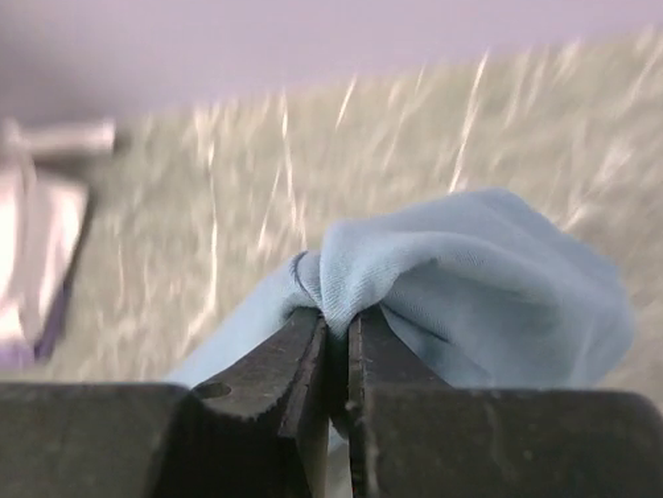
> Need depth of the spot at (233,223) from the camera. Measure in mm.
I'd estimate 595 millimeters.
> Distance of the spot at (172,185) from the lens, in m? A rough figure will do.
Roughly 0.64 meters.
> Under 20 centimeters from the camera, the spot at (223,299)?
No.
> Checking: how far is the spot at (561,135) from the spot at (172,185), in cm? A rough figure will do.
45 centimeters or so.
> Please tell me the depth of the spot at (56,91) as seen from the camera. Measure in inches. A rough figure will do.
Depth: 26 inches.
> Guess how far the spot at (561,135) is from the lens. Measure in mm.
497 millimeters from the camera.
